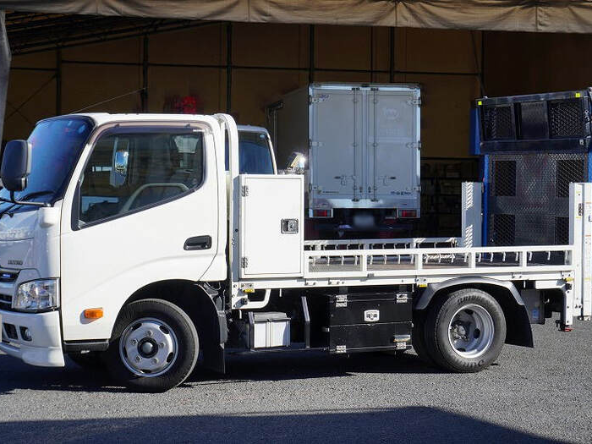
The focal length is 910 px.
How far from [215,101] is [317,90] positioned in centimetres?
779

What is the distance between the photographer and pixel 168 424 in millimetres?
6409

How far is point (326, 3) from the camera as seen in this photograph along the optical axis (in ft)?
52.8

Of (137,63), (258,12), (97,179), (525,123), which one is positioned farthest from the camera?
(137,63)

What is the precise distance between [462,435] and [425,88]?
1995cm

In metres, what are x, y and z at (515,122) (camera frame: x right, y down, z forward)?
(2.45, -1.11, 10.14)

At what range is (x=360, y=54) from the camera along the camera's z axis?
24895mm

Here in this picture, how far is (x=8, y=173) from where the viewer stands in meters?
6.97

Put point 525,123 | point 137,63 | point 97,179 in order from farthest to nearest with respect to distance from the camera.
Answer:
point 137,63, point 525,123, point 97,179

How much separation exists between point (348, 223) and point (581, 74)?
9.36 meters

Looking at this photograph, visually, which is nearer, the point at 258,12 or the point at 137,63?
the point at 258,12

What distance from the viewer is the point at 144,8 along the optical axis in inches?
606

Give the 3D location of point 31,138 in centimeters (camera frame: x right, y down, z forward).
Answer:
(-226, -72, 773)

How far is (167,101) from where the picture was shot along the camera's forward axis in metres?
24.0

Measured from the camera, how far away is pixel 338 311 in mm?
7934

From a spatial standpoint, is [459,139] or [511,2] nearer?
[511,2]

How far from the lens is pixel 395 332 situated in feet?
26.8

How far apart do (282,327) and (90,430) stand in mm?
2076

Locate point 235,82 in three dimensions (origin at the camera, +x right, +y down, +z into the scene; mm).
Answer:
(-1618, -3733, 24266)

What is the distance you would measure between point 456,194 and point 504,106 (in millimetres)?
15075

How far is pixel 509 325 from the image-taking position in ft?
28.7

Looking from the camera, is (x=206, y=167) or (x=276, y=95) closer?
(x=206, y=167)

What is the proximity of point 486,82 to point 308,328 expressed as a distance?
64.3ft
